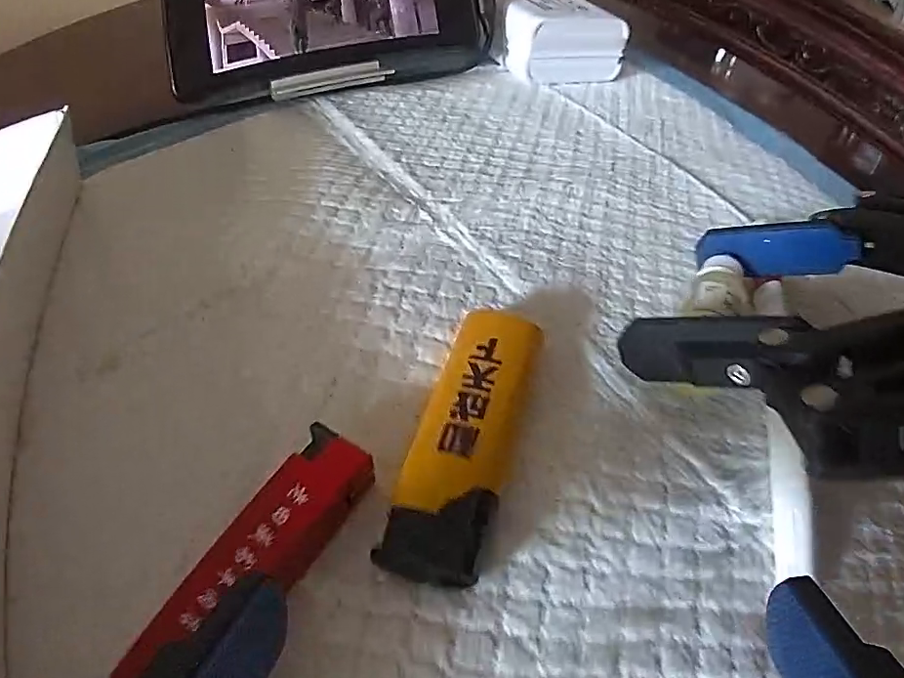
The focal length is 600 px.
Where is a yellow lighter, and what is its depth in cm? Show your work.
Position in the image: (459, 459)
Endpoints: (417, 431), (510, 463)
Span in pixels = √((510 − 417)² + (463 − 431)²) = 98 px
Actual span ≈ 2.3 cm
Distance from the camera = focal length × actual span ÷ span in pixels = 600 × 2.3 ÷ 98 = 14.1 cm
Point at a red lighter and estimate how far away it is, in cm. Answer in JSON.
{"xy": [296, 513], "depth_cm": 12.5}
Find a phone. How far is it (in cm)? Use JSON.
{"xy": [377, 10], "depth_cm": 24.4}
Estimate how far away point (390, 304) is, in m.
0.179
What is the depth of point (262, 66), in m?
0.232
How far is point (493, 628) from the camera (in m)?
0.127
